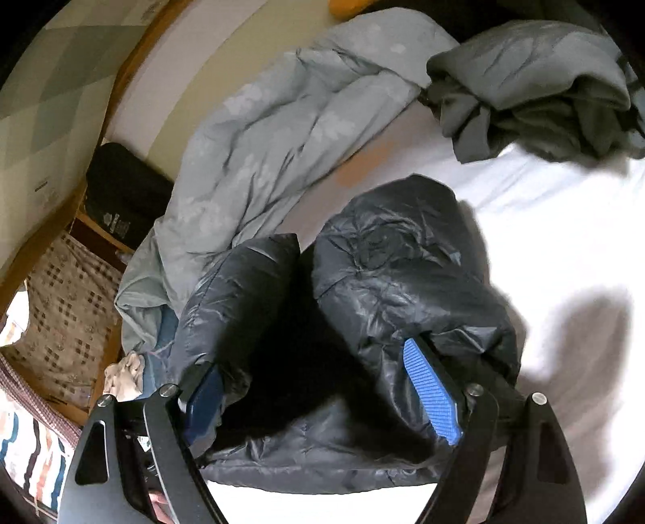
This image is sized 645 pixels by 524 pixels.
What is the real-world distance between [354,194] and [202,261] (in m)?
0.47

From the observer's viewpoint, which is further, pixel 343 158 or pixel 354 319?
pixel 343 158

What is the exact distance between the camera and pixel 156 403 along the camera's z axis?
0.06 meters

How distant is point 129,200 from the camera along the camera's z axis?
930 mm

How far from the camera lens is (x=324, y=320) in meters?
0.15

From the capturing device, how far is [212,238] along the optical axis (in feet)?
1.94

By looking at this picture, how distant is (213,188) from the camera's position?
597 mm

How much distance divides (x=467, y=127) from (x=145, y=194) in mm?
1281

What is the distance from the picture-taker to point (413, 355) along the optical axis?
0.10 m

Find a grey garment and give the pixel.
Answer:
(536, 81)

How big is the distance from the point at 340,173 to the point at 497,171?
0.31m

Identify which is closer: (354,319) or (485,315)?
(485,315)

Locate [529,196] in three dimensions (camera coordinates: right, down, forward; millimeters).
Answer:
(170, -62, 143)

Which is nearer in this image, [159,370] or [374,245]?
[374,245]

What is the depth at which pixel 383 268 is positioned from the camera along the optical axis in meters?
0.13

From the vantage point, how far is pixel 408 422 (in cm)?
9.9

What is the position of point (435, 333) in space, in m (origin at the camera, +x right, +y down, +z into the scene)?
(0.053, 0.029, 0.105)

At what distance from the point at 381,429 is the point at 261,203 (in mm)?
500
